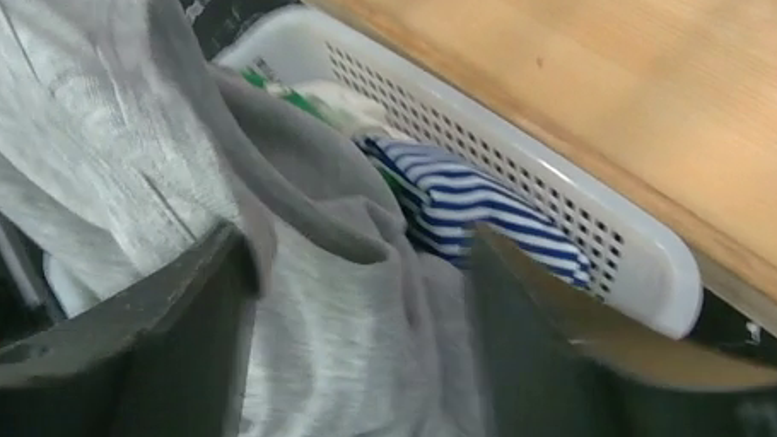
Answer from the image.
**Compared to the wooden rack tray @ (694, 41), does the striped garment @ (444, 195) lie to the left or the right in this wrist-camera image?**
left

**To bring the striped garment @ (444, 195) to the grey cloth @ (53, 70), is the motion to the right or to the left in the image?**
left

**Which way sideways should the white basket @ (646, 272) move so that it sits halfway across the photo horizontally?**
left

**The white basket @ (646, 272) is fixed. To meet it, should the grey cloth @ (53, 70) go farther from the camera or closer to the camera? Reply with one of those two words.**
farther

